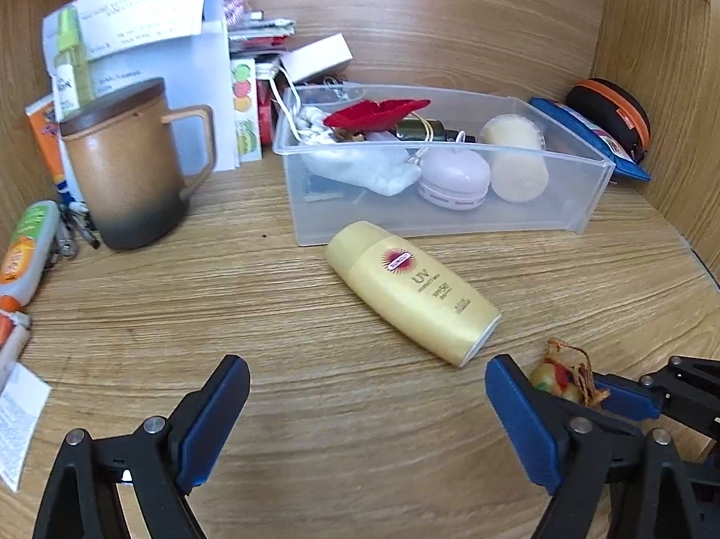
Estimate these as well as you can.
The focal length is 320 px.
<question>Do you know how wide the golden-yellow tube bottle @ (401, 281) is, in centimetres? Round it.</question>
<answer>Looks like 4 centimeters.</answer>
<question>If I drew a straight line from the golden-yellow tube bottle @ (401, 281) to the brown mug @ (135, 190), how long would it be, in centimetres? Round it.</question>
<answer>approx 19 centimeters</answer>
